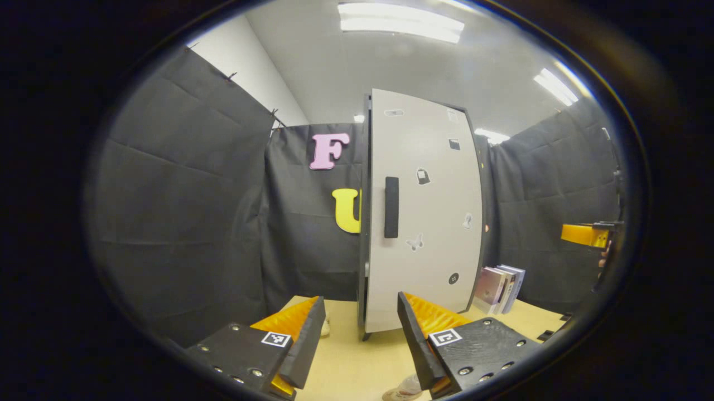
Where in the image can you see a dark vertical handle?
[391, 208]

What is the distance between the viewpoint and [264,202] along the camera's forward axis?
111.3 cm

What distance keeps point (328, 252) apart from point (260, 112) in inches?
49.70

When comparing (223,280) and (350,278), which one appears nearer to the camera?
(223,280)

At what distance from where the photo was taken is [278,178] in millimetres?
1162

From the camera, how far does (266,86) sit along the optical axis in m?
1.49

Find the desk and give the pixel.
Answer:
(357, 356)

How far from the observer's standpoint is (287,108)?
2152 mm

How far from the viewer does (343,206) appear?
1.14 m

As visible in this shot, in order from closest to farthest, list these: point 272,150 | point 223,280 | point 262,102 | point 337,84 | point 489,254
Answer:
point 223,280, point 489,254, point 272,150, point 262,102, point 337,84

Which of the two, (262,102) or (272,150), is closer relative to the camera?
(272,150)

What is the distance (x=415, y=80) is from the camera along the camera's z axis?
5.910 feet

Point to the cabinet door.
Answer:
(424, 211)

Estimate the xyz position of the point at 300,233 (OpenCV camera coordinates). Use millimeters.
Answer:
(-344, 218, 1066)

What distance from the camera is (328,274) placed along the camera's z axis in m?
1.00

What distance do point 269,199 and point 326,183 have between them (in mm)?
413

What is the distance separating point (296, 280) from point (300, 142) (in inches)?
45.13

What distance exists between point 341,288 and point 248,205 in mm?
823

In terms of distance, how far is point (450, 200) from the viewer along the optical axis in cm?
40.9

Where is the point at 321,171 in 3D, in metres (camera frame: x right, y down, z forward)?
(-0.242, -0.252, 1.228)
